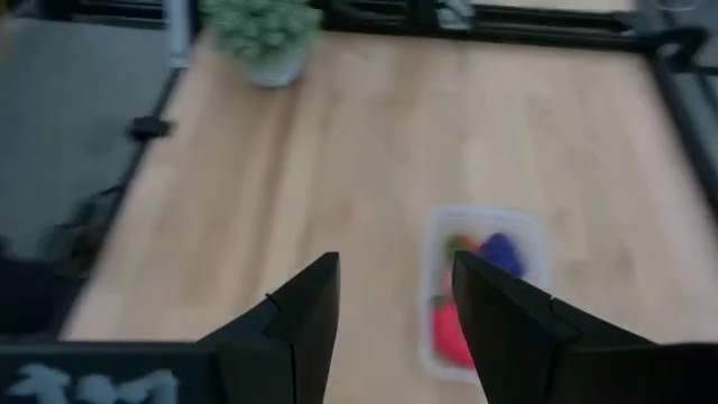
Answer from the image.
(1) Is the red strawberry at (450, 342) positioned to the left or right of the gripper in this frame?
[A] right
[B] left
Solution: A
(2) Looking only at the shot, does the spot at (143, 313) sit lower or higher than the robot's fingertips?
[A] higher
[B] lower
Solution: B
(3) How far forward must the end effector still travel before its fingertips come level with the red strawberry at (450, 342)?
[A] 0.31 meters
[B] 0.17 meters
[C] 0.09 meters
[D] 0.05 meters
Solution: B
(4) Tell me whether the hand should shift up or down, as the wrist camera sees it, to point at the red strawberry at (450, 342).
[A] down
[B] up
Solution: A
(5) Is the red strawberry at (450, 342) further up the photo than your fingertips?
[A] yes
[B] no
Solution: B
